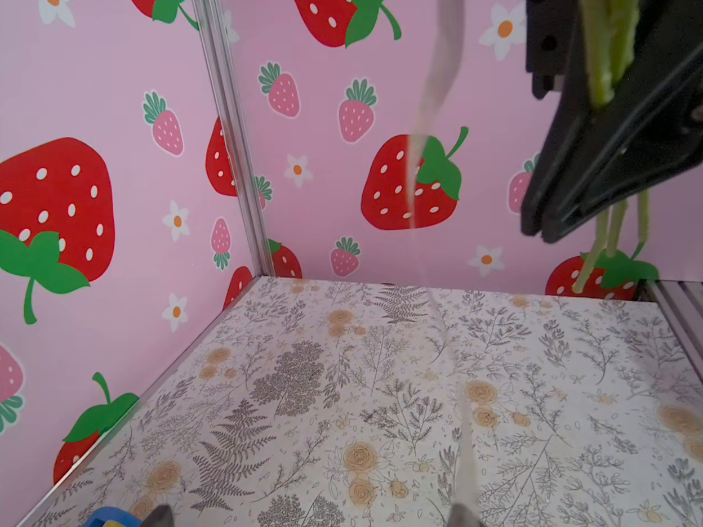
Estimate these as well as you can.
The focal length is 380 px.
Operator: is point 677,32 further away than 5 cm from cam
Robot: Yes.
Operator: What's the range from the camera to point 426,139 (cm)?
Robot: 66.0 cm.
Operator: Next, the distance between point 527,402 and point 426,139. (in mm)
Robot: 406 mm.
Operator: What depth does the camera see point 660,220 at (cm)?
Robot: 63.0 cm.
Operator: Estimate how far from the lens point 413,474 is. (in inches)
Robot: 15.6 in.
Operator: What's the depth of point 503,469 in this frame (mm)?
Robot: 394 mm.
